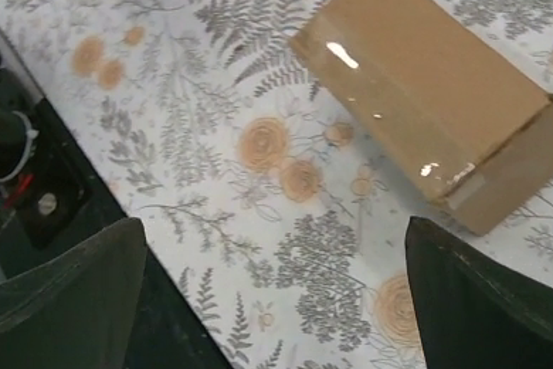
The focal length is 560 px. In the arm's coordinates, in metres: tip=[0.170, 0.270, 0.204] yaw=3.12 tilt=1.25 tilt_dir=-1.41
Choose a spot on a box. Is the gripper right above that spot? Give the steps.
Box: at (472, 131)
Spot straight below the gripper: (442, 290)
Gap right in the picture ≈ 0.040 m
Gap up in the picture ≈ 0.050 m
Picture right, in the arm's axes = (cos(yaw), sin(yaw)) = (cos(3.12), sin(3.12)) = (-1.000, 0.022)
Picture up, in the arm's axes = (-sin(yaw), cos(yaw)) = (-0.022, -1.000)
Move = gap right × picture right + gap up × picture up = 0.040 × (-1.000, 0.022) + 0.050 × (-0.022, -1.000) = (-0.041, -0.049) m
Goal = tip + move = (0.170, 0.270) + (-0.041, -0.049) = (0.129, 0.221) m
Distance to move = √((-0.041)² + (-0.049)²) = 0.064 m
Lined up (within 0.02 m)? 0.064 ≥ 0.02, so no
